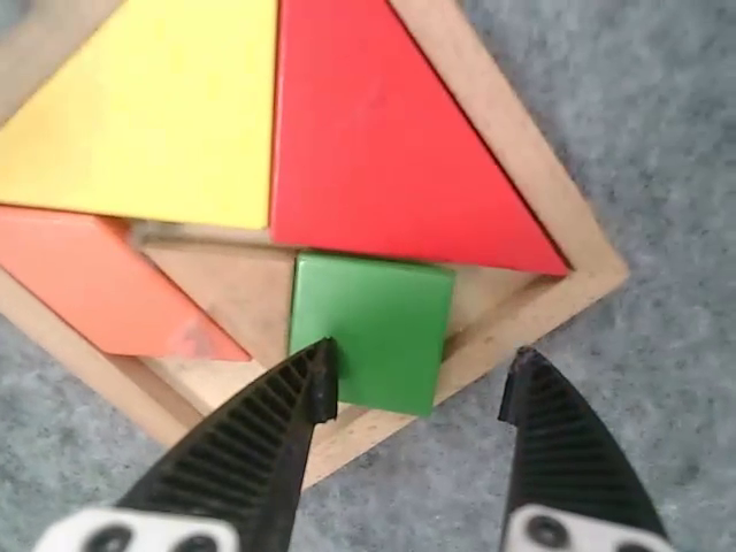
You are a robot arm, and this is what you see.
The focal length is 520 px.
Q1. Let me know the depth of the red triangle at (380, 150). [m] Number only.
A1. 0.111

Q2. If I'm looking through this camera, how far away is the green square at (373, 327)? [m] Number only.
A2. 0.126

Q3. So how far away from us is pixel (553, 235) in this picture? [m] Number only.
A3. 0.122

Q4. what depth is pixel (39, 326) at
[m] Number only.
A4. 0.130

